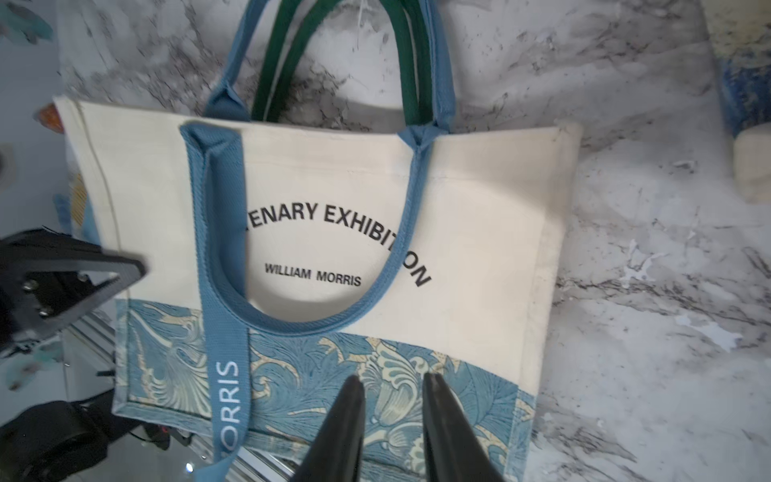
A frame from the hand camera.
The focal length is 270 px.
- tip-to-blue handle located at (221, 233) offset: Left by 4.9 in; up by 0.1 in; forward by 4.6 in
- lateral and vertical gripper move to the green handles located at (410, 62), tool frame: Right by 0.6 in; up by 4.3 in
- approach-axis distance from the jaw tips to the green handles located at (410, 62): 7.1 in
